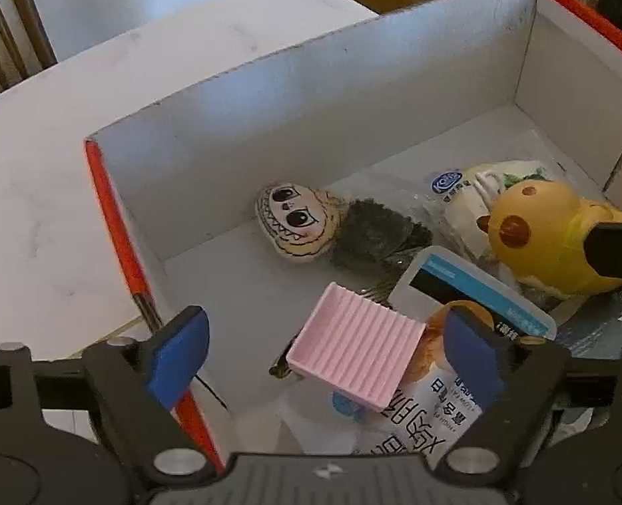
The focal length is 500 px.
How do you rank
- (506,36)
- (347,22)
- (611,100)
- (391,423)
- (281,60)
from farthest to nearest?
(347,22)
(506,36)
(611,100)
(281,60)
(391,423)

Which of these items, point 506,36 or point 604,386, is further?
point 506,36

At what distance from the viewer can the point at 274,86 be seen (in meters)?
0.231

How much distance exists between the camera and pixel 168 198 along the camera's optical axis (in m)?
0.253

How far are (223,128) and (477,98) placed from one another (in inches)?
7.12

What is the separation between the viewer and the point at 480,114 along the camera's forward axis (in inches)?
13.02

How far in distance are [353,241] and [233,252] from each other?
0.247 feet

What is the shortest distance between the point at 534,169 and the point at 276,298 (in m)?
0.160

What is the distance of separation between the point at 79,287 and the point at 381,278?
0.184 m

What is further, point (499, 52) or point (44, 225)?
point (44, 225)

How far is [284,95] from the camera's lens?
9.37 inches

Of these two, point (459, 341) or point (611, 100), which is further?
point (611, 100)

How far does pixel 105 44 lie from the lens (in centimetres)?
42.0

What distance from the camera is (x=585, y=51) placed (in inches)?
9.70

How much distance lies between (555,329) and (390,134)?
0.531 feet

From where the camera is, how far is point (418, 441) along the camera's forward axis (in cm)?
19.1

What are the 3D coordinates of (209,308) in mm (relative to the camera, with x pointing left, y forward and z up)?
(56, 273, -32)

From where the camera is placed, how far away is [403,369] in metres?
0.185

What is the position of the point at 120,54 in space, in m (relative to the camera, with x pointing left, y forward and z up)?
(0.177, 0.409, 0.178)

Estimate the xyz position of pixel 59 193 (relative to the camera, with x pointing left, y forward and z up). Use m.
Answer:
(0.182, 0.328, 0.038)

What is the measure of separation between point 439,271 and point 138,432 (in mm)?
151

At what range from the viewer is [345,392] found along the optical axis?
0.181 m

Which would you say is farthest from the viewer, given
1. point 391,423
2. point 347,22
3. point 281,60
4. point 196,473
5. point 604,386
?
point 347,22
